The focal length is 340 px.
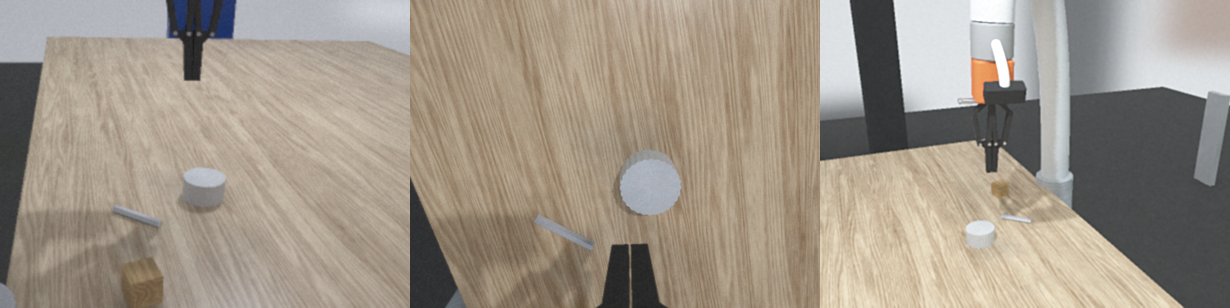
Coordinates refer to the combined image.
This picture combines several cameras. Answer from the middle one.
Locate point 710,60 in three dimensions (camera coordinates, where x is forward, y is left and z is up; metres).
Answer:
(0.282, -0.081, 0.078)

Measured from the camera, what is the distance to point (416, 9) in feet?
0.90

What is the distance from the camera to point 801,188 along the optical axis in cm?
31.7

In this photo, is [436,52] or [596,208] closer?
[436,52]

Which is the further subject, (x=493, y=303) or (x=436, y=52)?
(x=493, y=303)

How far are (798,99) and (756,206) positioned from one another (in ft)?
0.35

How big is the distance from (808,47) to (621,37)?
0.510ft

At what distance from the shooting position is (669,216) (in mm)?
328

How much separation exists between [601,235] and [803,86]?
231mm

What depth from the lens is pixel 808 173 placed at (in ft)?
1.02

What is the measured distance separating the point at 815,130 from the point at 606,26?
0.680 feet

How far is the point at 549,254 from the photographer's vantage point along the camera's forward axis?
13.51 inches

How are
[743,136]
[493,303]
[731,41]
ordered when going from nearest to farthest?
[731,41], [743,136], [493,303]

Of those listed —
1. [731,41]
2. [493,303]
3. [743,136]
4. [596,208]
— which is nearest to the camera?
[731,41]

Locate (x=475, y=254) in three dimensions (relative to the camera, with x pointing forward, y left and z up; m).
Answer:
(0.344, 0.142, -0.103)

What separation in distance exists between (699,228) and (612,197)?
0.305 feet

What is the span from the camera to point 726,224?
330 millimetres

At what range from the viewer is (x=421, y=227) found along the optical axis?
140.2 centimetres

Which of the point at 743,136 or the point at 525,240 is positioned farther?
the point at 525,240

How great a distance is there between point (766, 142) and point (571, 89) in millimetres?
182

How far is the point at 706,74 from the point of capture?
28.5 cm

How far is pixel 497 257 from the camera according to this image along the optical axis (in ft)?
1.13

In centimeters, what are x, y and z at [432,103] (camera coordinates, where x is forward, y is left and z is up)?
(29.6, 15.9, 4.4)
